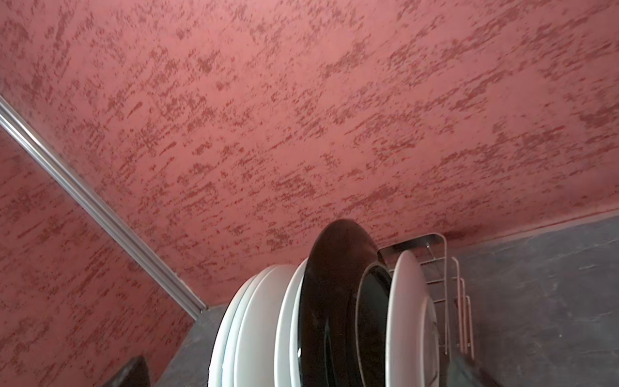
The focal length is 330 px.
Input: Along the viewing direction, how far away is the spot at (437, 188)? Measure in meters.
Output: The spot at (437, 188) sits about 0.494 m away.
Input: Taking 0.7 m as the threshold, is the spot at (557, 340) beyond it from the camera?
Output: no
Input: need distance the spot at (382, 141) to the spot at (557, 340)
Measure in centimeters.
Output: That's roughly 28.9 cm.
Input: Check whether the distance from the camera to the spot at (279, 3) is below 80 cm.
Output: yes
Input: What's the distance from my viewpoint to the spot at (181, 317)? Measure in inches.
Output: The spot at (181, 317) sits about 36.9 in away.
